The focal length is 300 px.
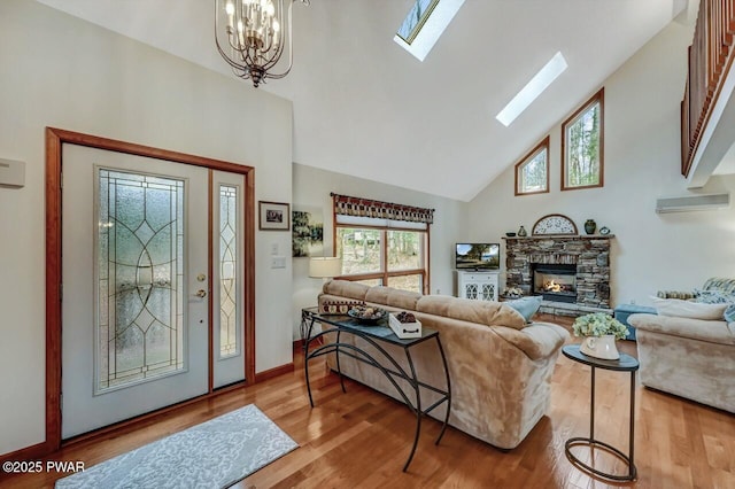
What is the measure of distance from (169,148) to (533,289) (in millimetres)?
6894

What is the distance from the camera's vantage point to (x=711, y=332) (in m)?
2.49

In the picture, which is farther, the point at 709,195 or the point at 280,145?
the point at 709,195

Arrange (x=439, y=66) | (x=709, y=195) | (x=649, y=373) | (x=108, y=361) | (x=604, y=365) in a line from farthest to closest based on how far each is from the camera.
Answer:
(x=709, y=195) → (x=439, y=66) → (x=649, y=373) → (x=108, y=361) → (x=604, y=365)

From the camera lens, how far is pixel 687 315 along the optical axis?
2.70 m

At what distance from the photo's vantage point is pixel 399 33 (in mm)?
3297

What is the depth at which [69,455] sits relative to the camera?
6.66 feet

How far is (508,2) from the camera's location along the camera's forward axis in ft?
11.1

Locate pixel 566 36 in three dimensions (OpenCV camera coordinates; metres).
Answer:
(2.71, -2.83, 4.11)

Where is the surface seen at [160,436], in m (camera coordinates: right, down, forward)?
(-1.53, 1.42, 2.23)

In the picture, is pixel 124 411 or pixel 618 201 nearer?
pixel 124 411

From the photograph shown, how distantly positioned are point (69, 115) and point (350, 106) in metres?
2.62

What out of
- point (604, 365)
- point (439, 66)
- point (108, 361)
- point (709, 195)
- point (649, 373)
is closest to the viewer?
point (604, 365)

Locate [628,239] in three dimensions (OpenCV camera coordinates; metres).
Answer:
(4.78, -0.09, 5.54)

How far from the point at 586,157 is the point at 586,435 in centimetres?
564

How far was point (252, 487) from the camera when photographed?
5.79 feet

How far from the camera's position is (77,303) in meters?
2.17

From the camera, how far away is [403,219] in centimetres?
567

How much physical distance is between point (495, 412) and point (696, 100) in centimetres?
393

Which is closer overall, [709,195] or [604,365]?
[604,365]

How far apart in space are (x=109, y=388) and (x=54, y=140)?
183cm

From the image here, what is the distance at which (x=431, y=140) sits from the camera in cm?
493

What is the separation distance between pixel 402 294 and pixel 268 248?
4.92 ft
